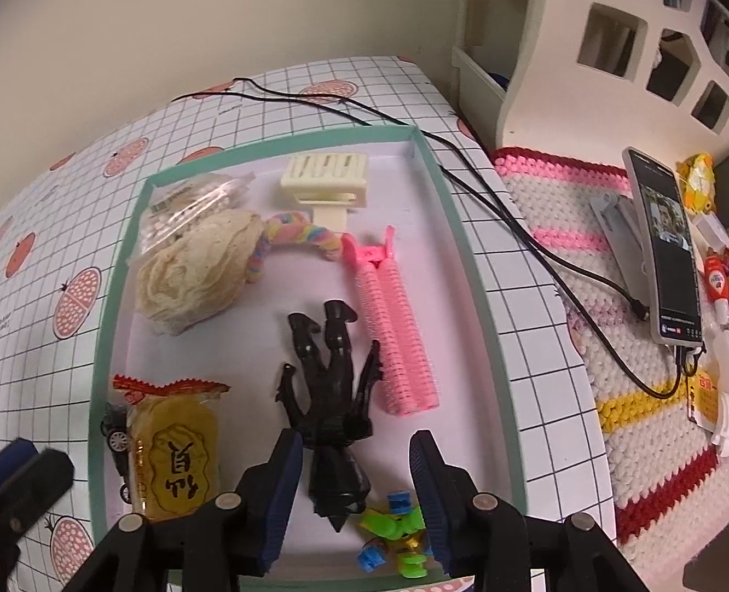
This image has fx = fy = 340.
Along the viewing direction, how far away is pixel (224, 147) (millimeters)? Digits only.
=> 301
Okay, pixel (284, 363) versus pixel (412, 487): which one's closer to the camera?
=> pixel (412, 487)
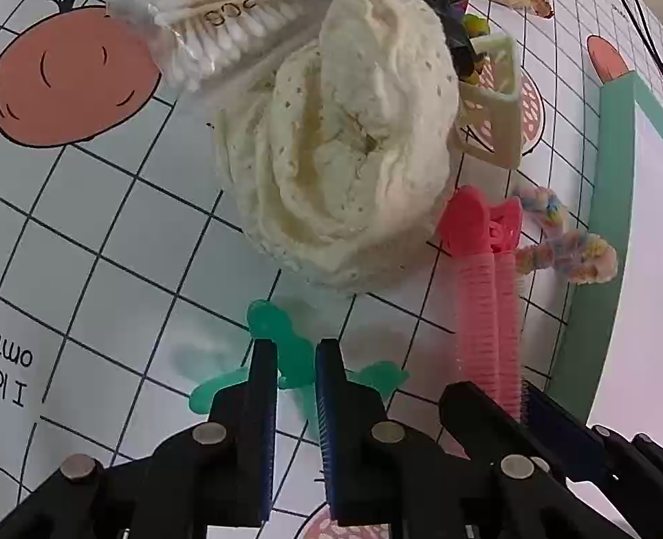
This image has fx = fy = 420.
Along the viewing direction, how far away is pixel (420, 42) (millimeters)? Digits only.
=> 106
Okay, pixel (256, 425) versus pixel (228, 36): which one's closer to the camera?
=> pixel (256, 425)
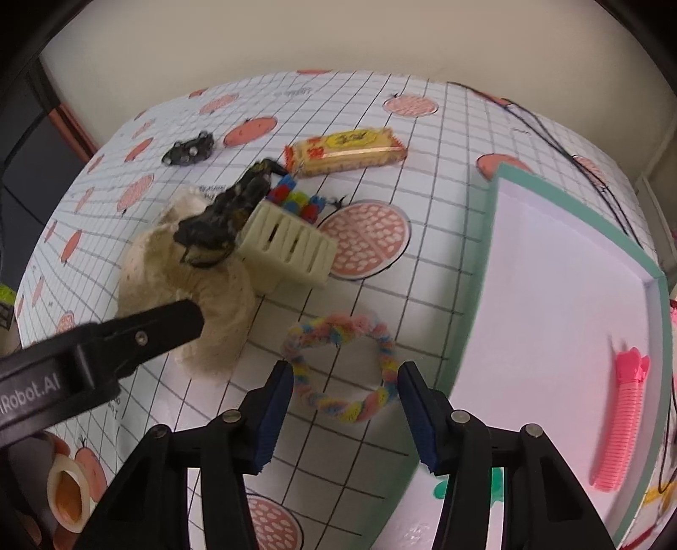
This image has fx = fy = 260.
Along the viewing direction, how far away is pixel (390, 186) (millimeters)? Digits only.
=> 195
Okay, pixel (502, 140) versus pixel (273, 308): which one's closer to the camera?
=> pixel (273, 308)
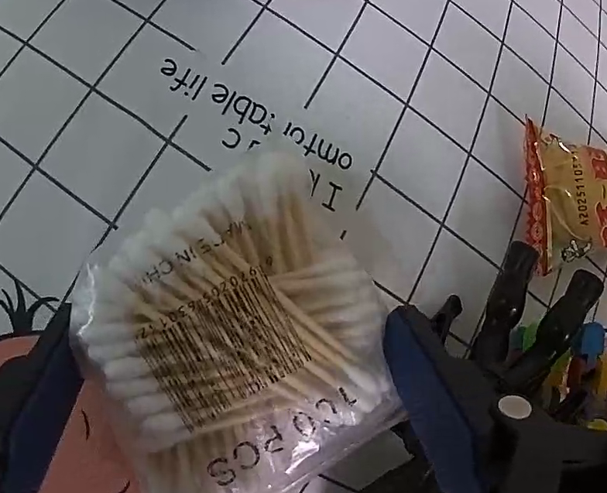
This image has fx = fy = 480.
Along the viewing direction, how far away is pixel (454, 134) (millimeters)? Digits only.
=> 182
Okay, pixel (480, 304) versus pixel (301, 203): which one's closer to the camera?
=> pixel (301, 203)
